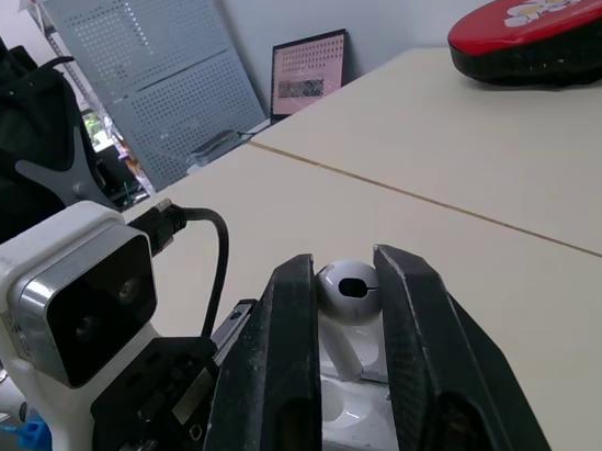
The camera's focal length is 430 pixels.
Distance to the spot at (56, 267) exceeds distance to the spot at (426, 274) by how much? Use millimeters. Around 36 millimetres
The spot at (86, 425) is how far from the camera? Use millimeters. Around 132 millimetres
Determine whether the spot at (290, 167) is positioned farther from the camera than the spot at (181, 419). Yep
